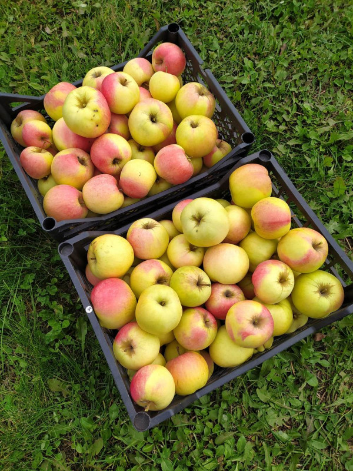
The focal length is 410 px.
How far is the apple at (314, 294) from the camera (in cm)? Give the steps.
Endpoints: (291, 294), (344, 294)
Physical size: about 8.4 cm
Size in pixels = 344 - 291 = 53 px
Depth = focal length * physical size / size in pixels = 410 * 8.4 / 53 = 65.0 cm
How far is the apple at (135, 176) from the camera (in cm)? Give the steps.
Endpoints: (137, 158), (137, 198)
Physical size: about 6.8 cm
Size in pixels = 198 - 158 = 40 px
Depth = focal length * physical size / size in pixels = 410 * 6.8 / 40 = 69.7 cm
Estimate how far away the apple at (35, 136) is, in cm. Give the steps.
Endpoints: (21, 134), (52, 134)
Physical size: about 5.6 cm
Size in pixels = 52 - 21 = 31 px
Depth = focal length * physical size / size in pixels = 410 * 5.6 / 31 = 74.1 cm
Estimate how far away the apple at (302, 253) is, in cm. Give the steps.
Endpoints: (277, 250), (328, 250)
Physical size: about 8.0 cm
Size in pixels = 328 - 277 = 51 px
Depth = focal length * physical size / size in pixels = 410 * 8.0 / 51 = 64.3 cm
